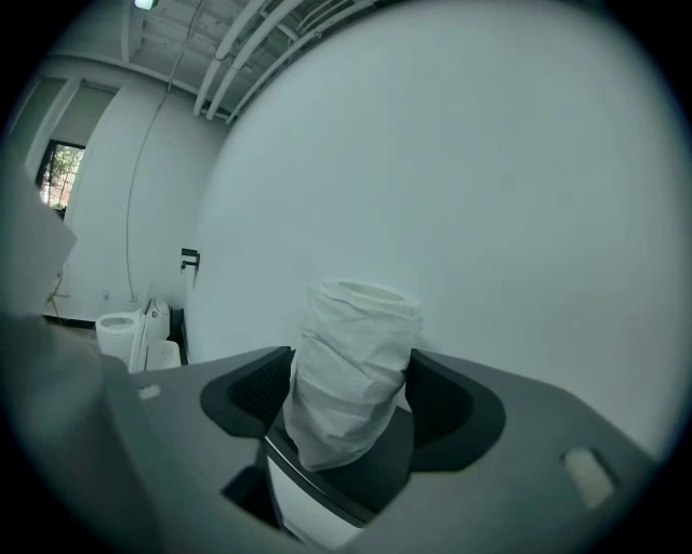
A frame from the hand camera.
- Is the point at 284,133 or is the point at 288,332 the farther one from the camera?
A) the point at 284,133
B) the point at 288,332
- A
- How far off is the point at 275,235 from whoever took this picture?
A) 282 millimetres
B) 132 millimetres
C) 600 millimetres
- A
- The point at 207,312 is it farther from camera than the point at 255,222?
A) No
B) Yes
- B
- What's the camera's distance to the point at 239,253?
A) 539 millimetres
B) 375 millimetres
C) 261 millimetres
- B
